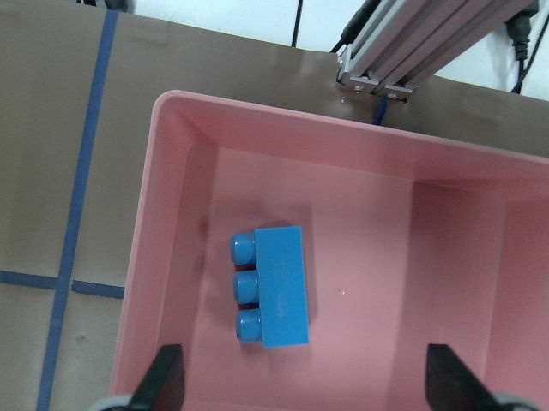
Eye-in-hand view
In the photo, does the box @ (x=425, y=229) appear to the left of the hand?
=> no
How far forward is the box, measured from the fingertips along where the gripper points (inches)? A rough figure will do. Just the number.
=> 8
From the end effector's own viewpoint, up or down to point at the box?
=> up
